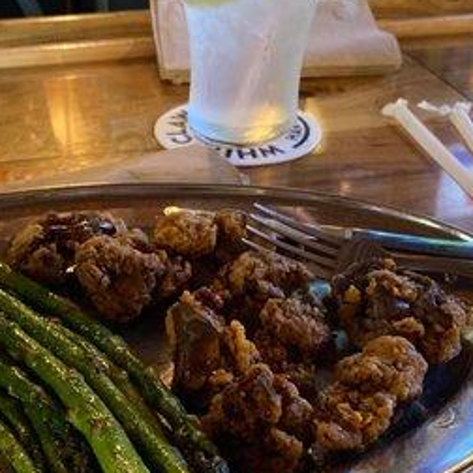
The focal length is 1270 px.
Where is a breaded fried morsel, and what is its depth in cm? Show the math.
Location: (398, 308)
Endpoints: (333, 282), (460, 333)
Apparent size = sqrt((460 - 333)**2 + (333 - 282)**2) = 137 px
Actual size ~ 5.4 cm
Depth = focal length * actual size / apparent size = 1270 * 5.4 / 137 = 50.1 cm
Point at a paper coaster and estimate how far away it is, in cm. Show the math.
Location: (243, 152)
Endpoints: (152, 130), (316, 145)
Apparent size = sqrt((316 - 152)**2 + (145 - 130)**2) = 165 px
Actual size ~ 9.0 cm
Depth = focal length * actual size / apparent size = 1270 * 9.0 / 165 = 69.3 cm
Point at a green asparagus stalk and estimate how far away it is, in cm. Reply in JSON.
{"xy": [152, 443], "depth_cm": 44.4}
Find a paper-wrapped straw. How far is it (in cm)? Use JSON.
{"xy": [464, 177], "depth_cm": 63.1}
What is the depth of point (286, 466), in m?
0.45
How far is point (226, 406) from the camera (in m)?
0.46
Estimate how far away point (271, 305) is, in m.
0.51
